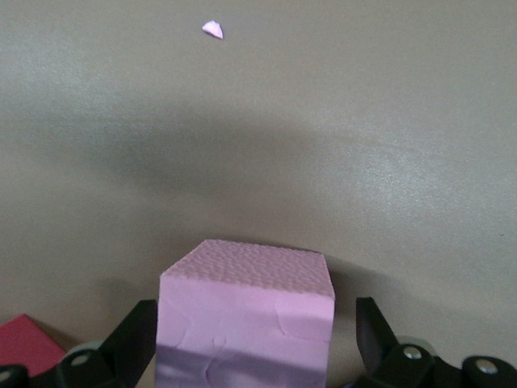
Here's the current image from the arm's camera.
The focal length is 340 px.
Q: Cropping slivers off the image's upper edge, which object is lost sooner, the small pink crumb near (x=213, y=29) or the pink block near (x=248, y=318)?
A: the small pink crumb
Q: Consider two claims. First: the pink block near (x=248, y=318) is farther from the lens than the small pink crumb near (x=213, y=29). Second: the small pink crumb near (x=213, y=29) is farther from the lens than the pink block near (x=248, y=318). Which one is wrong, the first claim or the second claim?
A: the first claim
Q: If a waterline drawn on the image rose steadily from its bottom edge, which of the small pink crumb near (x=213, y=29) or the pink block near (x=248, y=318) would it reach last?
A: the small pink crumb
